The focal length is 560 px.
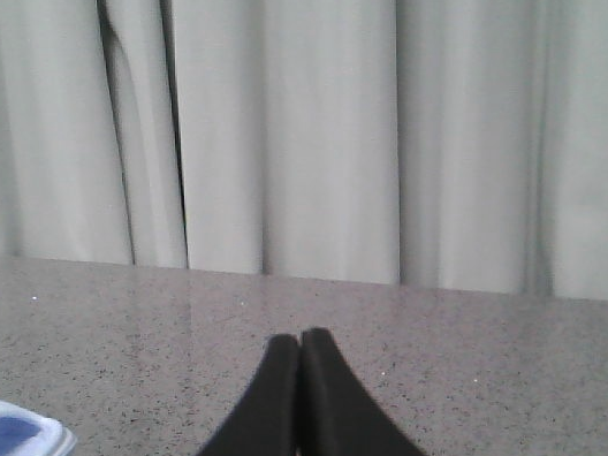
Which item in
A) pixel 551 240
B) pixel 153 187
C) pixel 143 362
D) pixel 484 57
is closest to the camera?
pixel 143 362

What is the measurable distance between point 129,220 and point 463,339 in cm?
43.2

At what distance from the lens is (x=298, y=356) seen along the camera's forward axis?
10.1 cm

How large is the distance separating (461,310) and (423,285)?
0.249 ft

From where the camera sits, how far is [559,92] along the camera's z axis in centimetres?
58.5

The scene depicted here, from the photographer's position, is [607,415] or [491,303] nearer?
[607,415]

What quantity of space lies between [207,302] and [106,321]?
0.104m

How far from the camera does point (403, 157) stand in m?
0.631

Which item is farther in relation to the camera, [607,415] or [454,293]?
[454,293]

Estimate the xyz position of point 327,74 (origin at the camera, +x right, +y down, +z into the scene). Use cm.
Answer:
(2.6, -17.1, 62.7)

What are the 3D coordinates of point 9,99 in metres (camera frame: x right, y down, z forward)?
(-0.375, -0.164, 0.720)

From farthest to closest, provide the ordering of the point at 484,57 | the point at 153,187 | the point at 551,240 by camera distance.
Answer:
the point at 153,187 → the point at 551,240 → the point at 484,57

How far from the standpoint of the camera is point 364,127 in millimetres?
614

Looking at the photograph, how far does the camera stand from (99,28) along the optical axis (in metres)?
0.669

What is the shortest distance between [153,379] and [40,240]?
1.271 feet

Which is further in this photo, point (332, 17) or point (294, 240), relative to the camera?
point (294, 240)

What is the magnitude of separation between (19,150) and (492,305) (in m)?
0.612

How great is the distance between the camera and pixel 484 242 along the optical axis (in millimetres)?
623

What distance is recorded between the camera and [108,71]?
0.684m

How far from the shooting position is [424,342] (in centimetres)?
51.9

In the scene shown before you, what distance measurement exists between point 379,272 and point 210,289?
19.6 centimetres

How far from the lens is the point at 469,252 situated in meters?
0.629

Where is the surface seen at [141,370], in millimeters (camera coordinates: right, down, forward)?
(-136, 118, 473)
